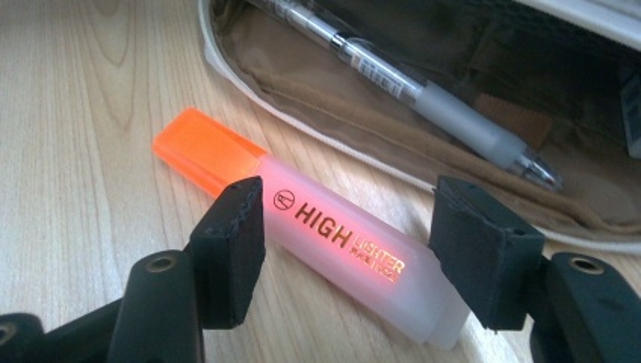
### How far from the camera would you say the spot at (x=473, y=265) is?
Around 71 mm.

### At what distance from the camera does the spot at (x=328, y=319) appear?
Around 106 mm.

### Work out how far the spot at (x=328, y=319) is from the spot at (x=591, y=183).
Around 106 mm.

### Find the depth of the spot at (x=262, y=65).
Around 148 mm.

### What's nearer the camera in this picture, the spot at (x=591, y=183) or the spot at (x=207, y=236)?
The spot at (x=207, y=236).

